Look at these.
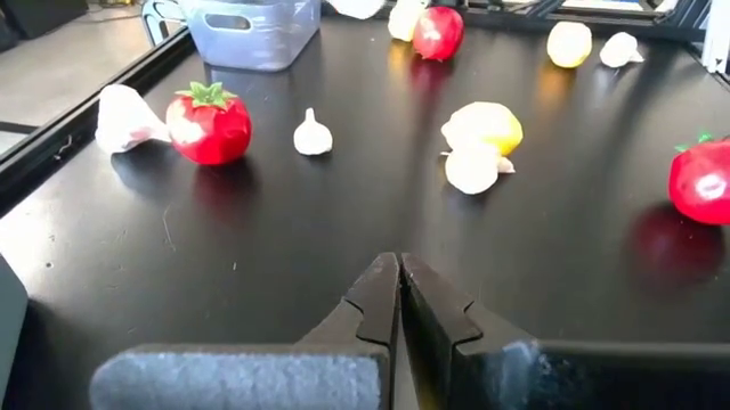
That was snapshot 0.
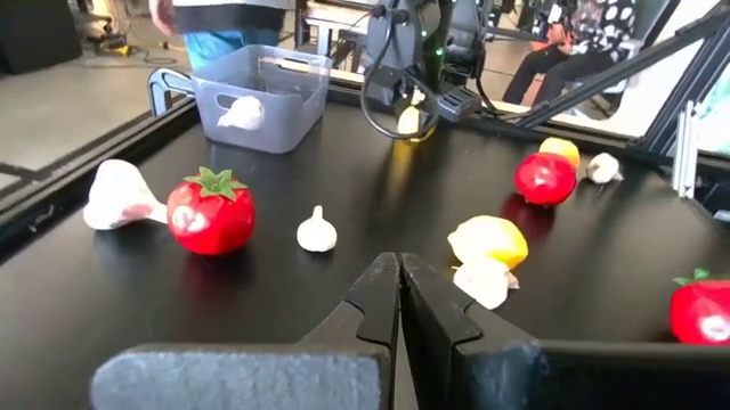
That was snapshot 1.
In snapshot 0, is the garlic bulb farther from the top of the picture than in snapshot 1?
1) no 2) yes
1) no
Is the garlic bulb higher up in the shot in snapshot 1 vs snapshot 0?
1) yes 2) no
2) no
